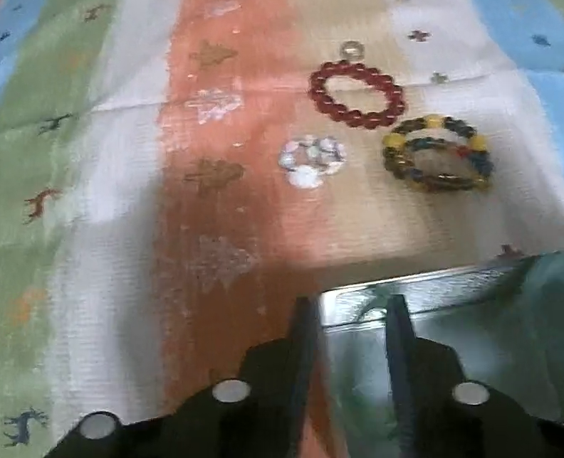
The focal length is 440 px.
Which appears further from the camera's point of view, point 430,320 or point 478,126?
point 478,126

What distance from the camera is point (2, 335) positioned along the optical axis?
0.248 m

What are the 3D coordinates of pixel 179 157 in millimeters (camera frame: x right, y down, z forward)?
(-74, -50, 308)

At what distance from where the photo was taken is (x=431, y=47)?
1.183ft

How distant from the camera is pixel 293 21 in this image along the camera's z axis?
382mm

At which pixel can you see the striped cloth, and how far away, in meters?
[57,162], 0.314 meters

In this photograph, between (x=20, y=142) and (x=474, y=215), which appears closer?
(x=474, y=215)

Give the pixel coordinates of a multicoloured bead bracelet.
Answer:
(439, 153)

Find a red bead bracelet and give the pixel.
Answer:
[357, 94]

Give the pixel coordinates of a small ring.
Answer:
(354, 48)

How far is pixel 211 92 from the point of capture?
33.9cm

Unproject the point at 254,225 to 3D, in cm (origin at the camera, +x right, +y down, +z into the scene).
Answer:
(-1.8, -0.2, 28.0)

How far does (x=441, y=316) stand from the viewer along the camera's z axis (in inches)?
9.42

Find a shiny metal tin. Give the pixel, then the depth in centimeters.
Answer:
(520, 340), 22.9 centimeters

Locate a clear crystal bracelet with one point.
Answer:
[311, 160]

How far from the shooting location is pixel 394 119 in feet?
1.059

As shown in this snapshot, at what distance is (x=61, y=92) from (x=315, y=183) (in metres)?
0.252

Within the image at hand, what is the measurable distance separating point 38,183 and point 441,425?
1.086 feet

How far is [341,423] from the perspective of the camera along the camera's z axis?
6.68 inches

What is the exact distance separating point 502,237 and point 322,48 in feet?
0.728

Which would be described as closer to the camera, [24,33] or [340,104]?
[340,104]

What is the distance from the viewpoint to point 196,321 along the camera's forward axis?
24.8 cm

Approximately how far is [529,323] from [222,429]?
0.747ft
